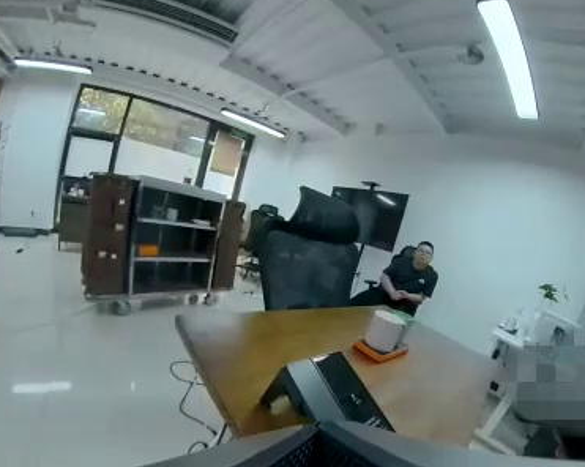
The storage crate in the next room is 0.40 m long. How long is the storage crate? 0.40 m
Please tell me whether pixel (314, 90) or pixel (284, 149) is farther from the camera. pixel (284, 149)
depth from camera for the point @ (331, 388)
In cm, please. approximately 25 cm
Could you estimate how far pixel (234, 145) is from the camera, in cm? approximately 448 cm
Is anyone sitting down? Yes, someone in dark clothes is sitting down.
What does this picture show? A bright office with a wooden table, a black office chair, a person seated near a wall-side screen, and a dark wheeled shelf unit.
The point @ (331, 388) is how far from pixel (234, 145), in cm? approximately 475 cm
